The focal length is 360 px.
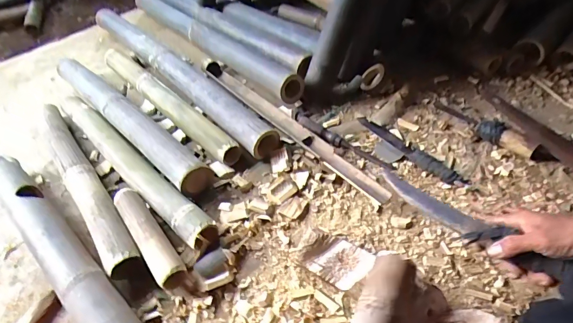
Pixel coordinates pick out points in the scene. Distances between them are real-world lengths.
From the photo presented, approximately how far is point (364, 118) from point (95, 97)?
28.08 inches

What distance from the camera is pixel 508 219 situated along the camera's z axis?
0.476m

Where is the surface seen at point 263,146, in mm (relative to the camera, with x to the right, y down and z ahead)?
(-48, -31, 759)

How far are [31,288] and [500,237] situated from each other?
2.581 feet

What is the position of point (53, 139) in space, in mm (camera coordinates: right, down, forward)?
(-558, -54, 866)

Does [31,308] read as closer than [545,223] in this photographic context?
No

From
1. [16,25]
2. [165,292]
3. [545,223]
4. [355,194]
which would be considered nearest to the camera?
[545,223]

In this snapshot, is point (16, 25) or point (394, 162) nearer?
point (394, 162)

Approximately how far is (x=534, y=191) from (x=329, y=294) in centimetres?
39.5

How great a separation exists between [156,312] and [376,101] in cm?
61.1

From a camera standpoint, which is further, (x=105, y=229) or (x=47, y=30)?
(x=47, y=30)

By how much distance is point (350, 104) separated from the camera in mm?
832

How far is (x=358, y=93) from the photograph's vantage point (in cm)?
89.6

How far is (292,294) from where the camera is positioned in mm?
584

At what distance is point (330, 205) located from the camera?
68.8cm

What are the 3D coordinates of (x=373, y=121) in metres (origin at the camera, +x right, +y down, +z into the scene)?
(0.192, -0.088, 0.795)

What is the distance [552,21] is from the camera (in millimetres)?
795

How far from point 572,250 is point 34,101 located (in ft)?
4.641

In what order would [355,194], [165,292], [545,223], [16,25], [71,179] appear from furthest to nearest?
[16,25]
[71,179]
[355,194]
[165,292]
[545,223]

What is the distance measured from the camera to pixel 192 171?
71.2cm

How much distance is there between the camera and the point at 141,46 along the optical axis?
1.151 meters

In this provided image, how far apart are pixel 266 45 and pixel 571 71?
71.5 cm

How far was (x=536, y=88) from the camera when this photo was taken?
2.508ft
